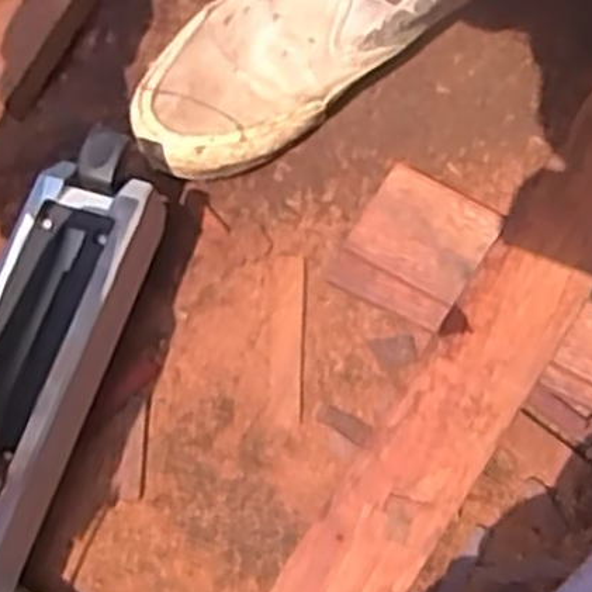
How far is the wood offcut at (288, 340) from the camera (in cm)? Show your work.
Edges: (288, 256), (284, 426)
Physical size ≈ 10.7 cm
Size in pixels = √((288 − 284)² + (426 − 256)²) = 170 px
Focal length ≈ 900 px
Distance from the camera = focal length × physical size ÷ size in pixels = 900 × 10.7 ÷ 170 = 56.6 cm
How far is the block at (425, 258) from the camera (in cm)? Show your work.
Edges: (449, 187), (382, 308)
Physical size ≈ 8.6 cm
Size in pixels = √((449 − 382)² + (308 − 187)²) = 138 px
Distance from the camera = focal length × physical size ÷ size in pixels = 900 × 8.6 ÷ 138 = 56.1 cm
